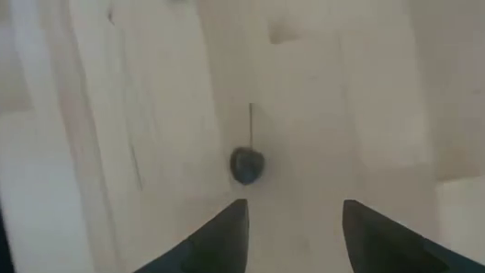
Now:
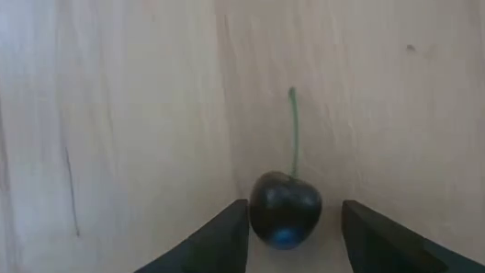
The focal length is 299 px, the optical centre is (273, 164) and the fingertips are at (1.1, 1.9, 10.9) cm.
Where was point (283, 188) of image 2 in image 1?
[245, 155]
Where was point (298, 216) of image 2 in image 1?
[254, 167]
